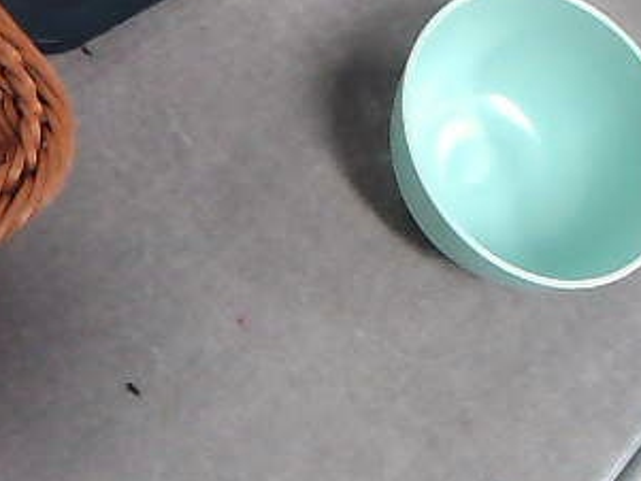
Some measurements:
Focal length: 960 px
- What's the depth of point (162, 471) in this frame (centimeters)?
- 33.4cm.
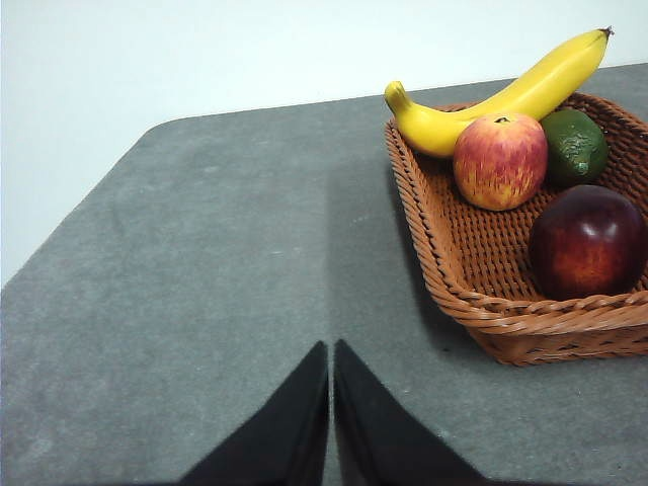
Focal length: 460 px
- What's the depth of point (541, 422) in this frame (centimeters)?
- 22.6cm.
